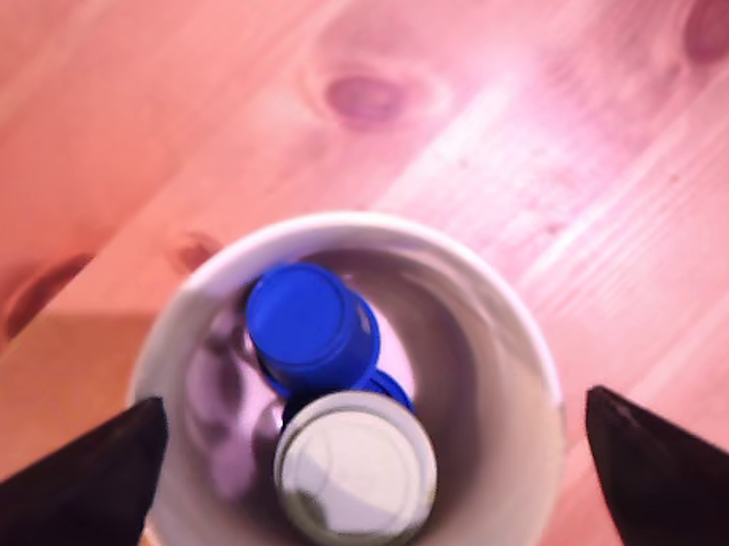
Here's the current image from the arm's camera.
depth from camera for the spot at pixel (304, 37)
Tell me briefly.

I'd estimate 21.0 centimeters.

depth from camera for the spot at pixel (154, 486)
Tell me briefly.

I'd estimate 12.3 centimeters.

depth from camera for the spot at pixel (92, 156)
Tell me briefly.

I'd estimate 20.9 centimeters.

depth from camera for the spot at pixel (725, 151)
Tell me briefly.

I'd estimate 21.6 centimeters.

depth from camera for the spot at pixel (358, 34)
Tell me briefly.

I'd estimate 21.1 centimeters.

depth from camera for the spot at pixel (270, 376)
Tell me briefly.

I'd estimate 19.0 centimeters.

